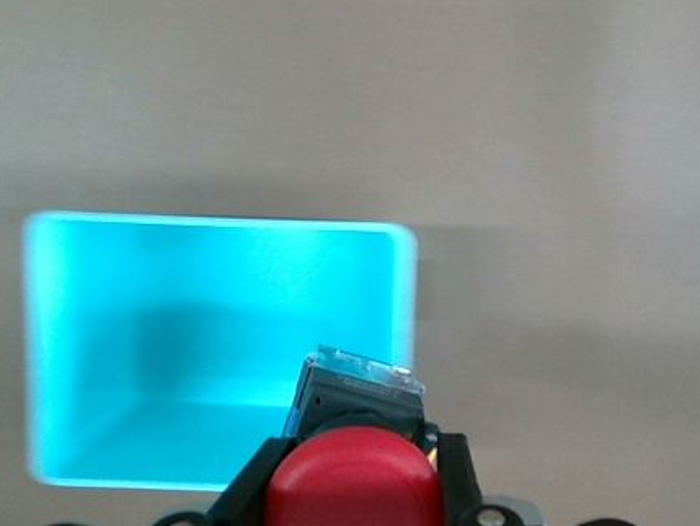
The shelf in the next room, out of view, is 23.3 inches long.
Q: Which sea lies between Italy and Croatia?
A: The Adriatic Sea.
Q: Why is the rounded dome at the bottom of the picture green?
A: It's red, not green.
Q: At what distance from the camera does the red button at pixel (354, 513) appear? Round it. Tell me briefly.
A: About 5 inches.
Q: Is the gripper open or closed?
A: It looks closed, holding a dark object.
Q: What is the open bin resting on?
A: The bin is resting on a plain greyish-brown surface.
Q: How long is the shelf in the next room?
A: The shelf in the next room is 23.3 inches long.
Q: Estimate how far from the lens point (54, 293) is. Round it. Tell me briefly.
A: Around 10 inches.
